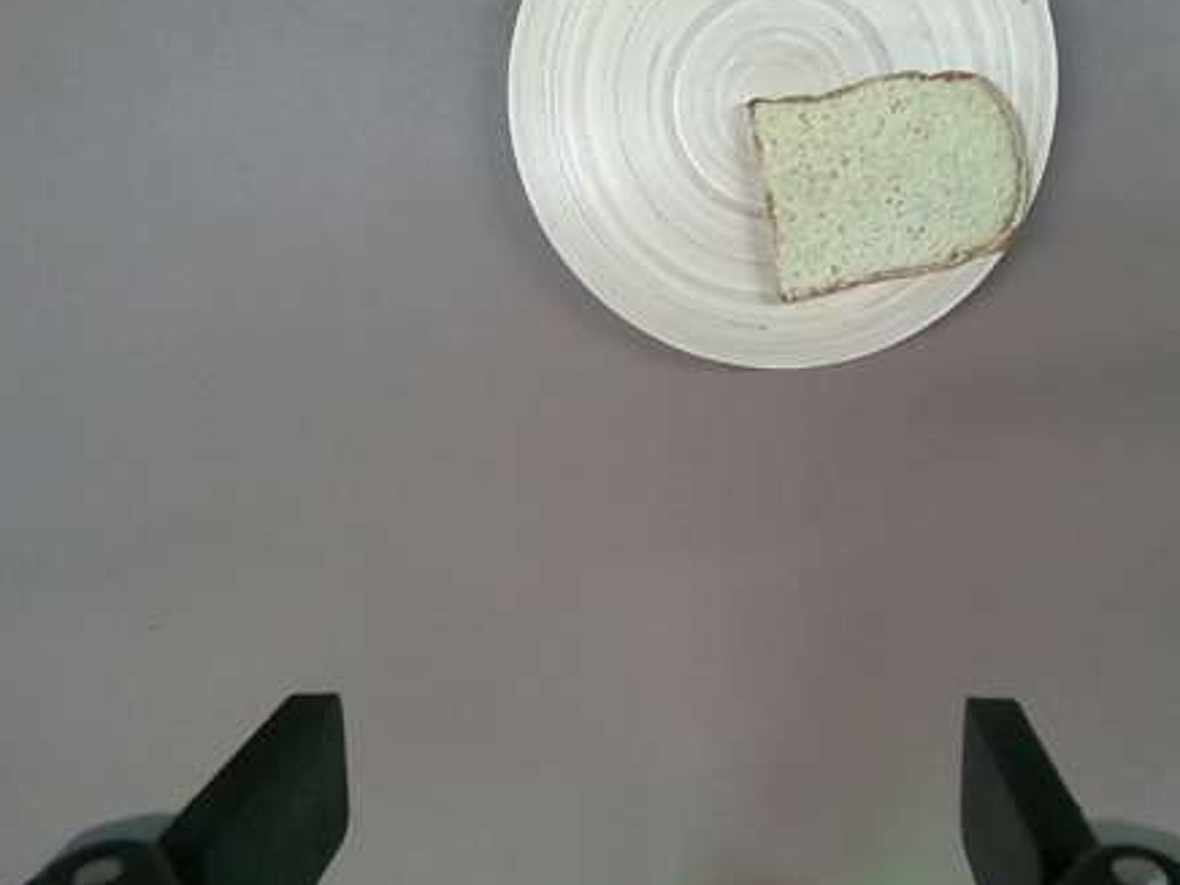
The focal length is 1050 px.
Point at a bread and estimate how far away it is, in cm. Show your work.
Position in the image: (889, 188)
Endpoints: (767, 203), (1030, 155)
Span in the image = sqrt((1030 - 767)^2 + (203 - 155)^2) = 267 px
Real span: about 14.5 cm
Depth = focal length * real span / span in the image = 1050 * 14.5 / 267 = 57.0 cm
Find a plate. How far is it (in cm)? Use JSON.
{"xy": [659, 55], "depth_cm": 59.8}
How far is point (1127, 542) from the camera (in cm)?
66.0
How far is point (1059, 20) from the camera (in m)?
0.600
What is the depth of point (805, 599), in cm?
67.8
